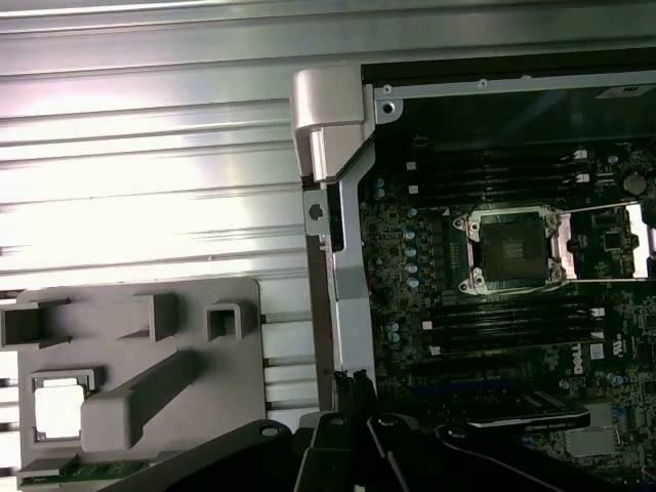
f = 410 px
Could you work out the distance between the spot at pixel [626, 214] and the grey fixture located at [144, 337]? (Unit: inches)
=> Approximately 15.8 in.
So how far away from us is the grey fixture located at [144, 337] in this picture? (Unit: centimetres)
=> Approximately 33.1 cm.
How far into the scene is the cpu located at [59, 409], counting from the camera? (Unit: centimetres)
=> Approximately 34.4 cm.
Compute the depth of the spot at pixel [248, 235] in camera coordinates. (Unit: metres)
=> Approximately 0.372 m.
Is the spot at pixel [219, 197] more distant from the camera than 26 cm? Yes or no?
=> Yes.
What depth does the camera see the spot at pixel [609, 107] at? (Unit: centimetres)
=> Approximately 26.9 cm.
